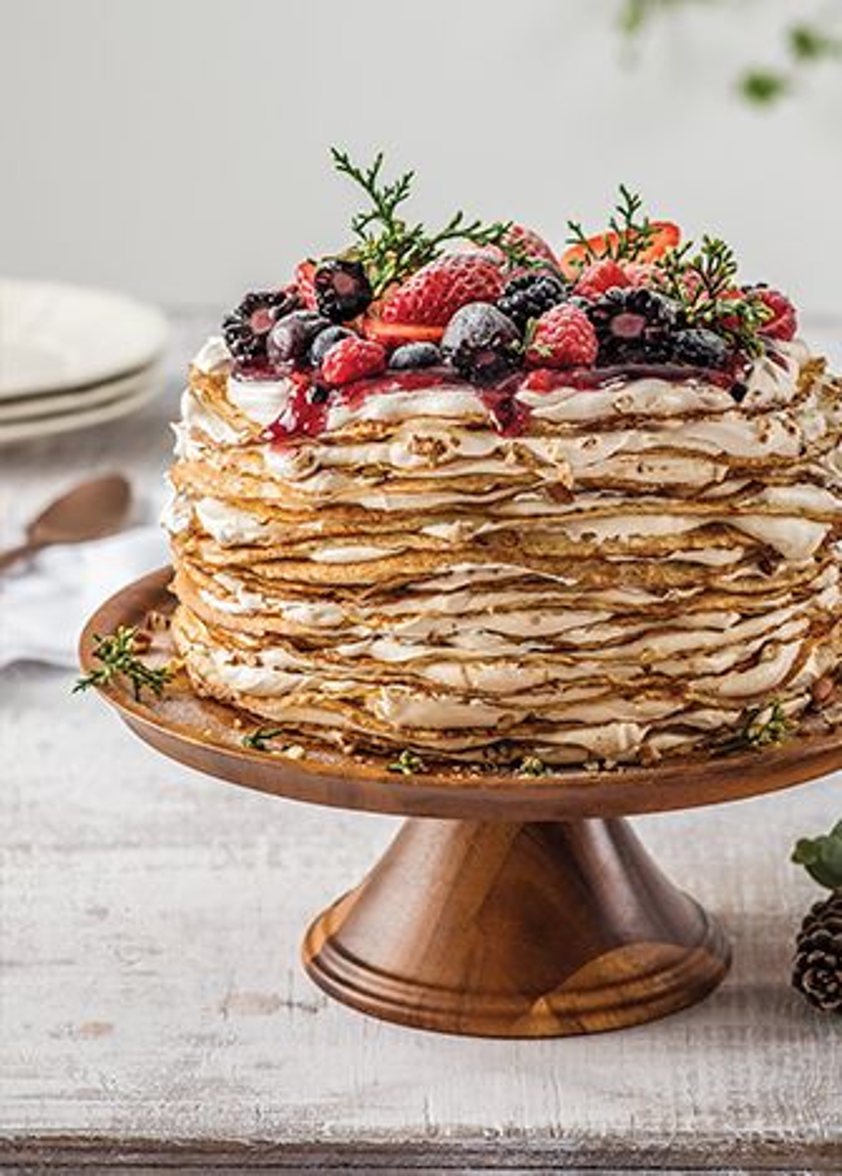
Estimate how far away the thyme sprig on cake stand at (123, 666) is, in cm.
107.7
